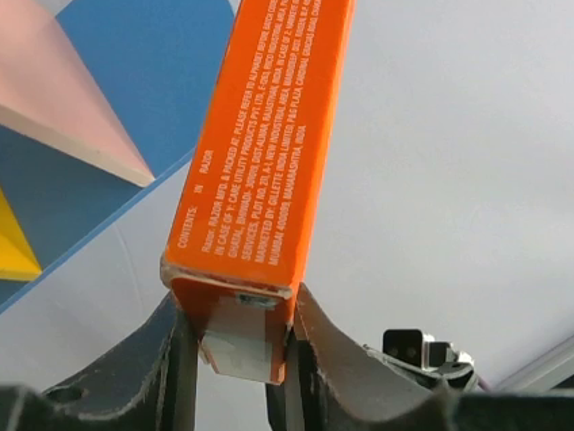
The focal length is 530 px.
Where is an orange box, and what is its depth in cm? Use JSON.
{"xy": [233, 264], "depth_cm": 9.2}
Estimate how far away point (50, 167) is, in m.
0.471
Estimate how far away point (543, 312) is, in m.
0.759
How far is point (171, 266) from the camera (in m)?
0.094
